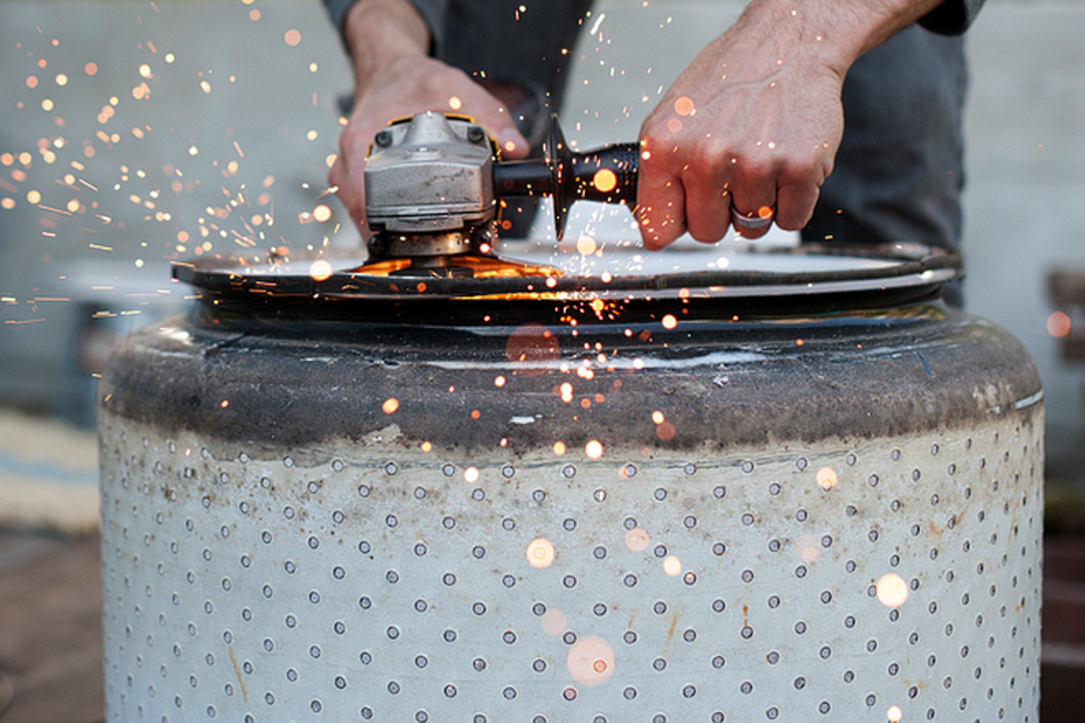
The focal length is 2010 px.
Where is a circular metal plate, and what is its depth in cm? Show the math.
Position in the image: (580, 282)
Endpoints: (186, 282), (961, 276)
Size in the image = sqrt((961 - 186)^2 + (282 - 276)^2) = 775 px
Real size ≈ 38.1 cm
Distance from the camera = focal length * real size / size in the image = 2010 * 38.1 / 775 = 98.8 cm
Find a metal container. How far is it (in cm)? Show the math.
Position in the image: (574, 496)
Endpoints: (107, 503), (1036, 496)
Size in the image = sqrt((1036 - 107)^2 + (503 - 496)^2) = 929 px
Real size ≈ 43.5 cm
Distance from the camera = focal length * real size / size in the image = 2010 * 43.5 / 929 = 94.1 cm
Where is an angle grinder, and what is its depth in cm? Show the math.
Position in the image: (470, 187)
Endpoints: (366, 202), (636, 166)
Size in the image = sqrt((636 - 366)^2 + (202 - 166)^2) = 272 px
Real size ≈ 14.1 cm
Distance from the camera = focal length * real size / size in the image = 2010 * 14.1 / 272 = 104.2 cm
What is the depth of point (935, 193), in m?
1.368
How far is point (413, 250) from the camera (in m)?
1.050
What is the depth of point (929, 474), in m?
0.944
